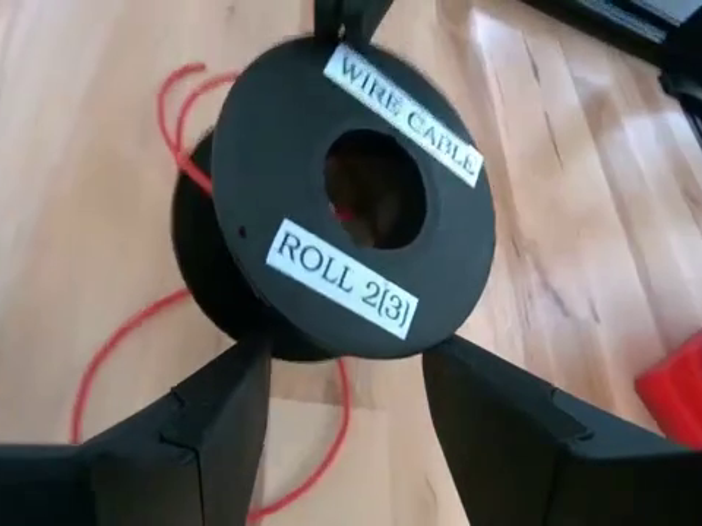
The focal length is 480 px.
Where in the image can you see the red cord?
(123, 328)

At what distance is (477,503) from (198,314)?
11.1 cm

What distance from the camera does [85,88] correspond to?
181mm

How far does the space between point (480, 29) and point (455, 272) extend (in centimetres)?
30.8

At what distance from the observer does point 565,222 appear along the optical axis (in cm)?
28.5

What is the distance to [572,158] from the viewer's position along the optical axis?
0.321 m

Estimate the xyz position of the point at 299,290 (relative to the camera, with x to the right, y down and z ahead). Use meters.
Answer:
(-0.009, 0.005, 0.081)

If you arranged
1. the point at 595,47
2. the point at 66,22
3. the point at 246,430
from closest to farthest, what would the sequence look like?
the point at 246,430
the point at 66,22
the point at 595,47

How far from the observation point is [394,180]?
105 millimetres

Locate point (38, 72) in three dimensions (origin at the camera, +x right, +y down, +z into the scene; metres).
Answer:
(-0.123, -0.075, 0.175)

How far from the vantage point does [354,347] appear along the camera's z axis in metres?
0.085

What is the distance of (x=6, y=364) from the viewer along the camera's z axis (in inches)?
5.04

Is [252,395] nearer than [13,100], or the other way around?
[252,395]

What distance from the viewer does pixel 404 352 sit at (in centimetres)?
9.0

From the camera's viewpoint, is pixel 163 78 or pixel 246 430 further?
pixel 163 78

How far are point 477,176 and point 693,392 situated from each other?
0.186 metres

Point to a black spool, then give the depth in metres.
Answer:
[341,190], 0.110 metres

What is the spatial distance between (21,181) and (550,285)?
0.792 feet

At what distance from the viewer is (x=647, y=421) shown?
0.239m
